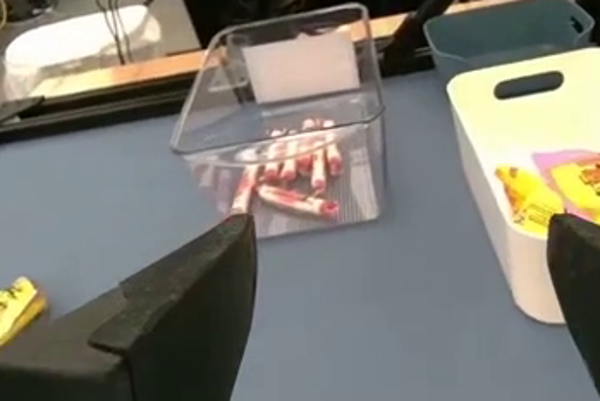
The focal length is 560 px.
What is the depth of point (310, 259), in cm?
42.3
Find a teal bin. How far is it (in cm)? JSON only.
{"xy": [528, 28], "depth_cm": 59.6}
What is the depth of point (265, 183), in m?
0.407
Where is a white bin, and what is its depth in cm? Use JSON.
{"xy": [590, 114], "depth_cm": 44.8}
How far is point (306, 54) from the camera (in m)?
0.581
